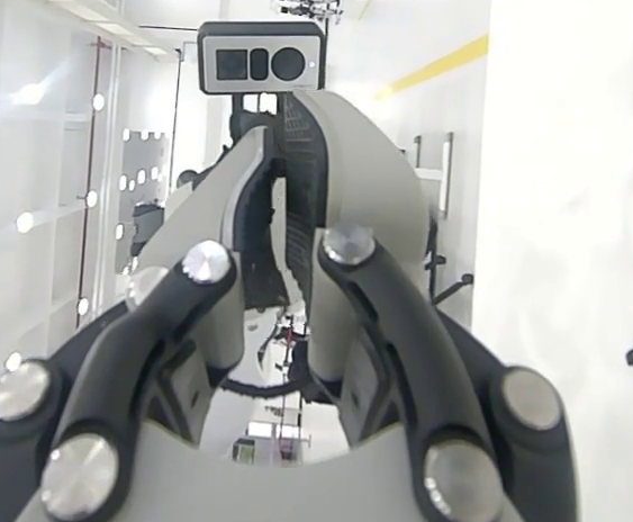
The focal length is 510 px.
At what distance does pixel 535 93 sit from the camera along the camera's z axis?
1.422 ft

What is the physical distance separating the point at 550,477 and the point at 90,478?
5.4 cm

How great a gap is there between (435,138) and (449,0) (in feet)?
2.789

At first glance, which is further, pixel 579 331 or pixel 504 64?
pixel 504 64

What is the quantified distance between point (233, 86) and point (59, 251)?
691.1 cm

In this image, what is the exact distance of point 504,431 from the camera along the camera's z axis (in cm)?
7.5

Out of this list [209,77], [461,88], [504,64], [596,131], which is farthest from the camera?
[461,88]

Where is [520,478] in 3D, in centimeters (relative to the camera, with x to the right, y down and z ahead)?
(2.4, 2.4, 7.2)

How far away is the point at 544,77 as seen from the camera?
0.418 m

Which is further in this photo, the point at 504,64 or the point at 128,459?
the point at 504,64

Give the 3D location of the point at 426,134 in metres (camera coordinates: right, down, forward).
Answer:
(0.723, -0.864, 3.277)

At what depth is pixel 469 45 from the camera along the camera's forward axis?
99.18 inches

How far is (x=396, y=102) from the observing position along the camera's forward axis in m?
4.062

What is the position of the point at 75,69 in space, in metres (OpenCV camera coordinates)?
(-3.275, -2.578, 6.107)

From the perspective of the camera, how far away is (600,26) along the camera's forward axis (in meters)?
0.340

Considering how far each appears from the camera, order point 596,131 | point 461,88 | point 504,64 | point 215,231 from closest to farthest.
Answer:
point 215,231, point 596,131, point 504,64, point 461,88

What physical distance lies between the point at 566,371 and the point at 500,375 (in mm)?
359

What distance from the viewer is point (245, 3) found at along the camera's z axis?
627.6 centimetres

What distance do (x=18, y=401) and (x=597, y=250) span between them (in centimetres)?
36.4

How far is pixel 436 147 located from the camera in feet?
10.010

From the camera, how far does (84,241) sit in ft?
22.324

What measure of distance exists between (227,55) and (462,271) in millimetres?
2569

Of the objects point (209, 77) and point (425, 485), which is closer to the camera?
point (425, 485)
